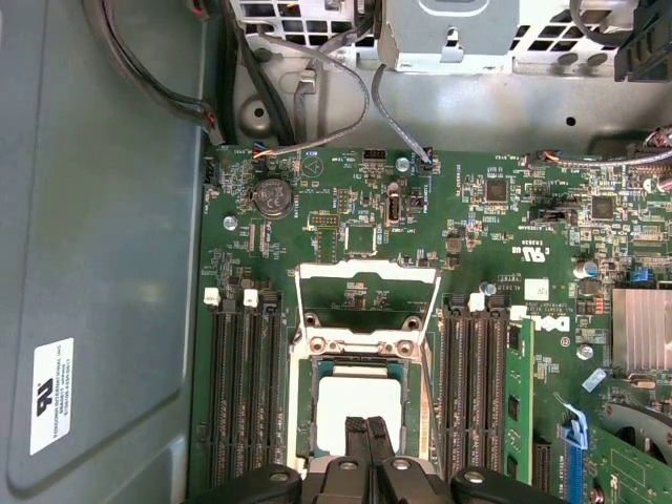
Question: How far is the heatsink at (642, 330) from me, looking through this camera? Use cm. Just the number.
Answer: 20.9

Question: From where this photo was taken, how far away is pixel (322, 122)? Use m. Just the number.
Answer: 0.250

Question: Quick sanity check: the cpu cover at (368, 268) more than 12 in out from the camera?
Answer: no

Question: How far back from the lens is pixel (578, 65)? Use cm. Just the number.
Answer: 24.6

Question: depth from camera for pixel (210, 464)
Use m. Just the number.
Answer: 0.223

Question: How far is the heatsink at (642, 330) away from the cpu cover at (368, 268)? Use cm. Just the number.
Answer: 14.3

